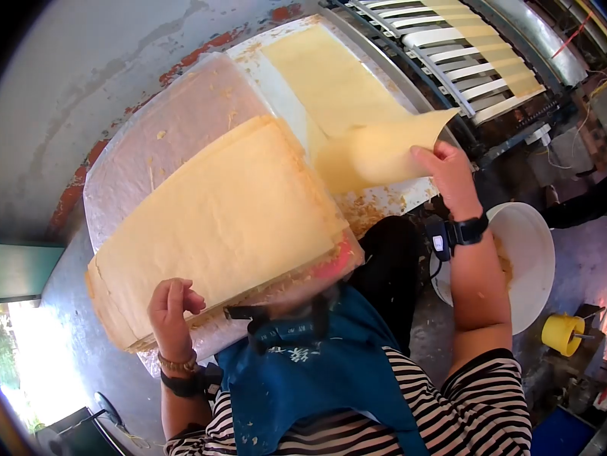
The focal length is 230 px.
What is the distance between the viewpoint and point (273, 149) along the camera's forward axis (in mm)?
401

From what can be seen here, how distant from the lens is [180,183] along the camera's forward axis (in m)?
0.424

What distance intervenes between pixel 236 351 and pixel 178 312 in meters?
0.260

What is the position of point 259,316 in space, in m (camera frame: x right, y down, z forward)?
(-0.098, 0.191, 0.475)

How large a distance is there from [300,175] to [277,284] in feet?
0.766

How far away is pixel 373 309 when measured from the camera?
1.475 ft

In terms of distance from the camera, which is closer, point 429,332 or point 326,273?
point 326,273

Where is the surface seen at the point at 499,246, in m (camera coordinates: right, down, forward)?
(0.850, 0.079, 0.749)

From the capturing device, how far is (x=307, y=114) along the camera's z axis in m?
0.651

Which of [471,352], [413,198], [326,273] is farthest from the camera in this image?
[413,198]

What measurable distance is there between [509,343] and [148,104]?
1.076m

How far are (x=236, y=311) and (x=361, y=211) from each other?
40.7 centimetres

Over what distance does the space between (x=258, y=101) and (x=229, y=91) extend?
10.7 centimetres

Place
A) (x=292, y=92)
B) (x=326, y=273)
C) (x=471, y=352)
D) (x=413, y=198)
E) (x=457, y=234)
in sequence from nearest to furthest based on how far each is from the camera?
(x=471, y=352)
(x=457, y=234)
(x=326, y=273)
(x=413, y=198)
(x=292, y=92)

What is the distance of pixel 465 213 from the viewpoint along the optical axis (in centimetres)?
27.0

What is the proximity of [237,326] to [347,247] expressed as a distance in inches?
12.26

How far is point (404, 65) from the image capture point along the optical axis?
715mm

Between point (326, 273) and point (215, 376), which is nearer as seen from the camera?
point (215, 376)

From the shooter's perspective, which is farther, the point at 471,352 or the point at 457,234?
the point at 457,234

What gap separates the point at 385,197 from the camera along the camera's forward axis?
24.15 inches

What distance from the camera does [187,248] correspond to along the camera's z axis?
41.3 centimetres

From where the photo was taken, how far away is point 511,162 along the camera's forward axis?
783 mm

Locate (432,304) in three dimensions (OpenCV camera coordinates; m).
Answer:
(0.570, 0.343, 0.885)
